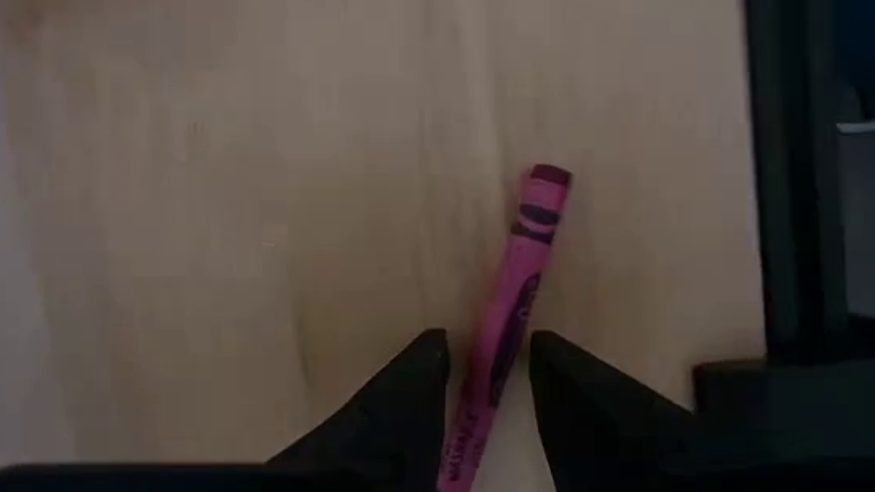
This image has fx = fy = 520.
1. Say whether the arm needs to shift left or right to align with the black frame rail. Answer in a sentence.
With the gripper as reference, the black frame rail sits to the right.
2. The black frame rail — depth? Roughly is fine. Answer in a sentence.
The z-distance from the camera to the black frame rail is 11 cm.
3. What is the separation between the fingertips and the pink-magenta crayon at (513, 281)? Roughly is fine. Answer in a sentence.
The distance separating the pink-magenta crayon from the fingertips is 2 cm.
